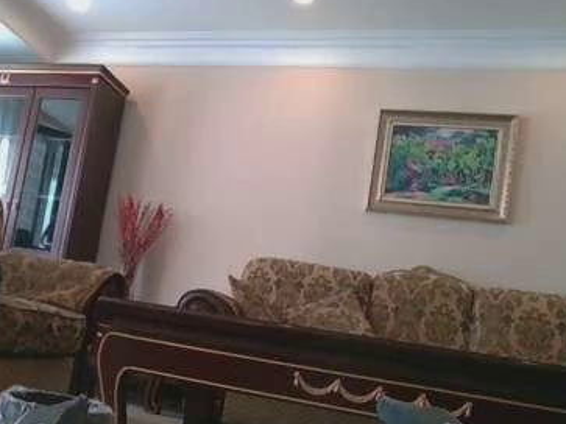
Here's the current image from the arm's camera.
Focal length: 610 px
Is pixel <108, 220> set back farther from the camera than pixel <337, 399>? Write 1 for yes and 0 for no. Answer: 1
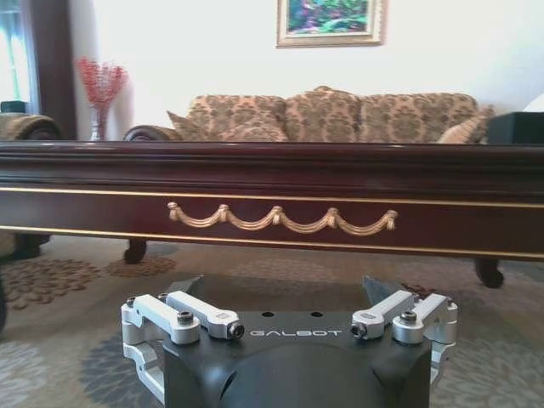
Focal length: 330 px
Is pixel <105, 188> set back farther from the camera than pixel <518, 338>? Write 1 for yes and 0 for no. Answer: 0
